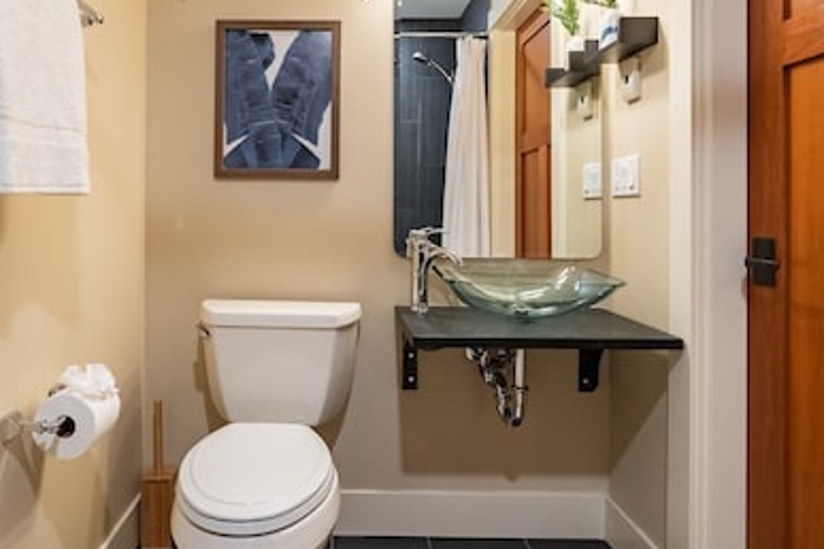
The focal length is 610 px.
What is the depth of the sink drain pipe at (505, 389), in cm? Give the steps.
Edge pixels: (509, 348), (509, 426)
Actual span ≈ 23.2 cm
Span in the image = 426 − 348 = 78 px
Depth = focal length × actual span ÷ span in the image = 610 × 23.2 ÷ 78 = 181.4 cm
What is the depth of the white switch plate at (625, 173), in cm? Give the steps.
Edge pixels: (625, 155), (625, 197)
Actual span ≈ 12.2 cm
Span in the image = 197 − 155 = 42 px
Depth = focal length × actual span ÷ span in the image = 610 × 12.2 ÷ 42 = 177.2 cm
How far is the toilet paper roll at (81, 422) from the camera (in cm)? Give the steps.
Edge pixels: (31, 418), (117, 418)
Actual span ≈ 16.7 cm
Span in the image = 117 − 31 = 86 px
Depth = focal length × actual span ÷ span in the image = 610 × 16.7 ÷ 86 = 118.5 cm
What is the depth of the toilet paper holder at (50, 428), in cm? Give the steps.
Edge pixels: (0, 428), (75, 422)
Actual span ≈ 14.8 cm
Span in the image = √((75 − 0)² + (428 − 422)²) = 75 px
Depth = focal length × actual span ÷ span in the image = 610 × 14.8 ÷ 75 = 120.4 cm
